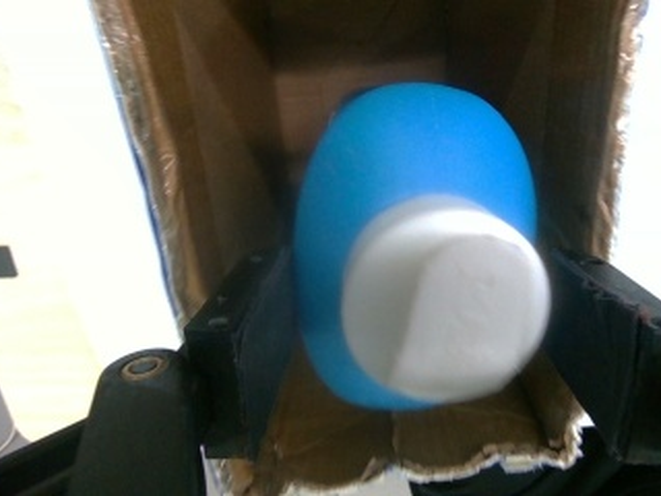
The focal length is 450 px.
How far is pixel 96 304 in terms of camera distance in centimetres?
30.0

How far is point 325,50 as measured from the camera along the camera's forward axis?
233 mm

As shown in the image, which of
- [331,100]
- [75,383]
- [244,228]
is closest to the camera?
[244,228]

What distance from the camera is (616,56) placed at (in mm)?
82

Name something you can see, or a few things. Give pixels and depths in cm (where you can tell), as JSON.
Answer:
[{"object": "white cap", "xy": [443, 300]}, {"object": "blue bottle", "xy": [416, 187], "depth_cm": 7.6}]

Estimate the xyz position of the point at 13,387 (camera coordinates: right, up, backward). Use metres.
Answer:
(-0.220, -0.097, -0.334)

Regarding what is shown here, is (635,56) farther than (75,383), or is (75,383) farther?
(75,383)

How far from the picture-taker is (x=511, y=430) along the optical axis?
112 millimetres

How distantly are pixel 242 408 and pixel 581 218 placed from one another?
0.240 ft

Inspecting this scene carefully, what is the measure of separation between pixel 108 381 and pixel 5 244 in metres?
0.286

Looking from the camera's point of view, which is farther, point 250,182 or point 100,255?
point 100,255

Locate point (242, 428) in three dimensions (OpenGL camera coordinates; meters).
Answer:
(-0.014, -0.028, -0.072)

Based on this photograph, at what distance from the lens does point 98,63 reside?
0.248 meters

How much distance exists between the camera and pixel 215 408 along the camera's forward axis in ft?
0.235

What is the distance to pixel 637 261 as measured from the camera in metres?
0.264

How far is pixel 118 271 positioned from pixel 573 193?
10.64 inches

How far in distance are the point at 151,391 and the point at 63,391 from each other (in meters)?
0.324

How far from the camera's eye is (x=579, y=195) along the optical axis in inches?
3.74
